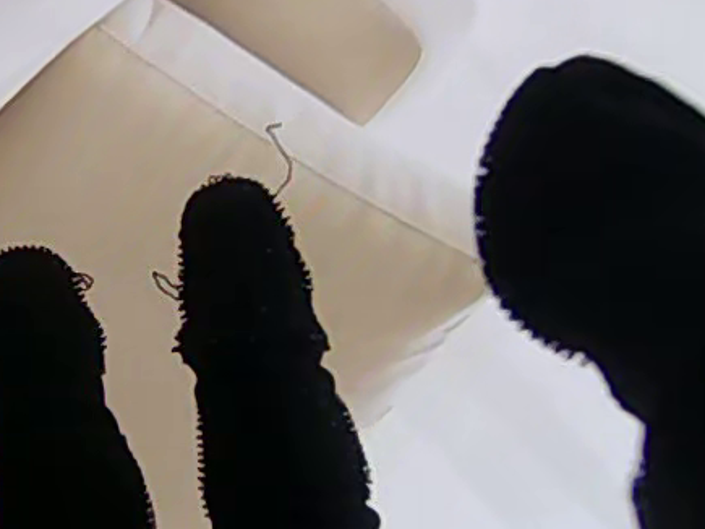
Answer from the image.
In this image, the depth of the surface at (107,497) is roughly 10 cm.
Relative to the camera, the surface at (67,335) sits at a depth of 11 cm.
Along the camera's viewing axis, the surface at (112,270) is 38 cm out.
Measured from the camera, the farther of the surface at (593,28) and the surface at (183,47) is the surface at (593,28).
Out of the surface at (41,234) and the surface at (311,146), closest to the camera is the surface at (41,234).
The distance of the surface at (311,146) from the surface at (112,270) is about 12 cm.
